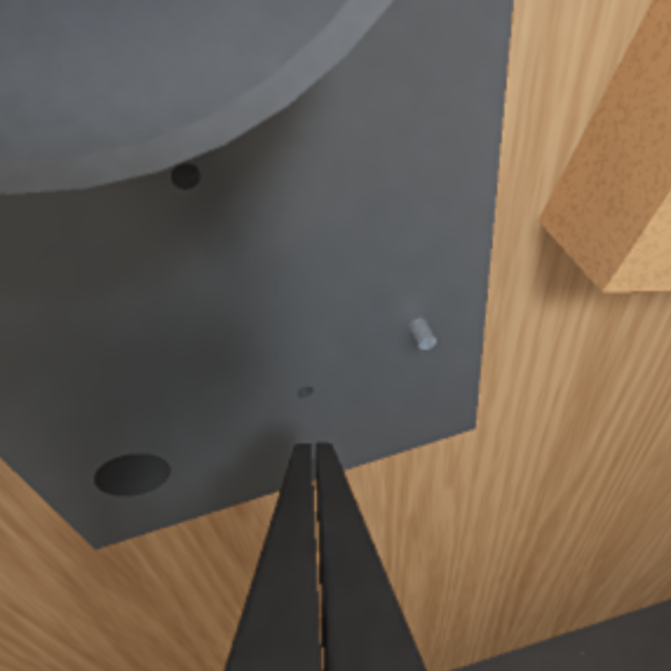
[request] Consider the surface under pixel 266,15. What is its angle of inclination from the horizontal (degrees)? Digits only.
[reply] 84
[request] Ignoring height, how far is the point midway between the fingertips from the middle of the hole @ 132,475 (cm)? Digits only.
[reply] 6.1
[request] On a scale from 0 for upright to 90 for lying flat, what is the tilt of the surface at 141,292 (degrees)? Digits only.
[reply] 90
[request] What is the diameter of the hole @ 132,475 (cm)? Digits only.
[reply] 2.2
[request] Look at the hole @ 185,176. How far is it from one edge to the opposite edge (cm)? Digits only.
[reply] 0.6
